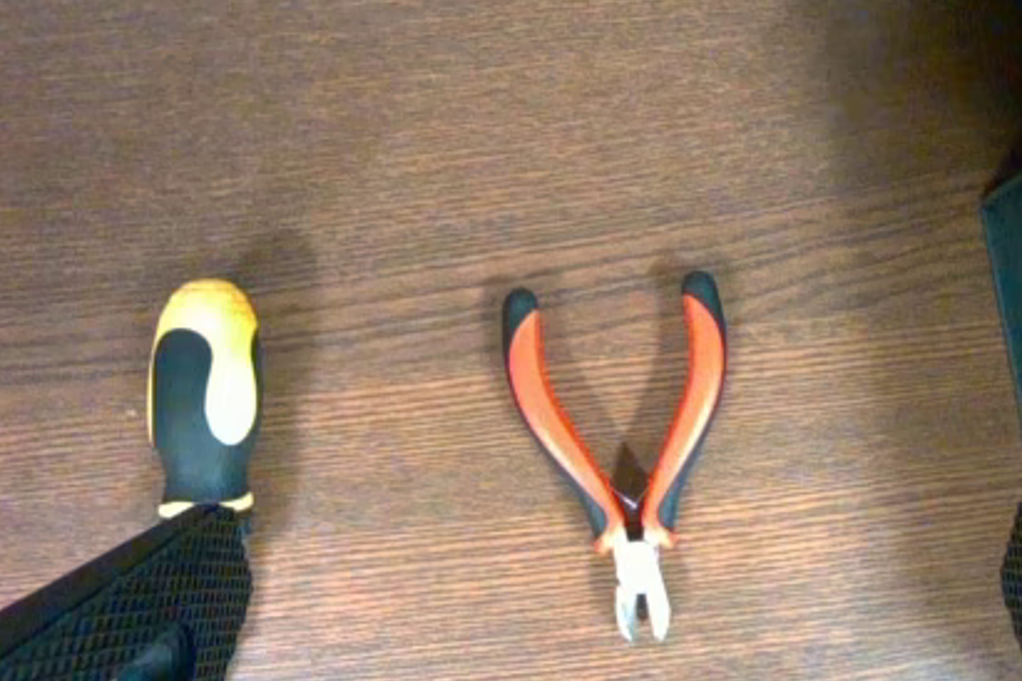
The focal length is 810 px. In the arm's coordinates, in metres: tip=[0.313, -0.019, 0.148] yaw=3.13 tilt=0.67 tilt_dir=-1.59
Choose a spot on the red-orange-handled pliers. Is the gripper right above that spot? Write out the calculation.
Red-orange-handled pliers: pixel (632, 528)
Where the gripper would land: (624, 478)
Gap right in the image ≈ 0.003 m
Gap up in the image ≈ -0.014 m
Image right, in the arm's axes = (cos(yaw), sin(yaw)) = (cos(3.13), sin(3.13)) = (-1.000, 0.012)
Image up, in the arm's axes = (-sin(yaw), cos(yaw)) = (-0.012, -1.000)
Move = gap right × image right + gap up × image up = 0.003 × (-1.000, 0.012) + (-0.014) × (-0.012, -1.000) = (-0.003, 0.014) m
New position = tip + move = (0.313, -0.019) + (-0.003, 0.014) = (0.310, -0.005) m
Distance to move = √((-0.003)² + 0.014²) = 0.014 m
Lined up (within 0.02 m)? 0.014 < 0.02, so yes
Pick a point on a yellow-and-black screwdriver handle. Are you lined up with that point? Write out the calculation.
Yellow-and-black screwdriver handle: pixel (207, 391)
Where the gripper would land: (624, 478)
Gap right in the image ≈ -0.115 m
Gap up in the image ≈ 0.024 m
Image right, in the arm's axes = (cos(yaw), sin(yaw)) = (cos(3.13), sin(3.13)) = (-1.000, 0.012)
Image up, in the arm's axes = (-sin(yaw), cos(yaw)) = (-0.012, -1.000)
Move = gap right × image right + gap up × image up = -0.115 × (-1.000, 0.012) + 0.024 × (-0.012, -1.000) = (0.115, -0.025) m
New position = tip + move = (0.313, -0.019) + (0.115, -0.025) = (0.428, -0.044) m
Distance to move = √(0.115² + (-0.025)²) = 0.118 m
Lined up (within 0.02 m)? 0.118 ≥ 0.02, so no
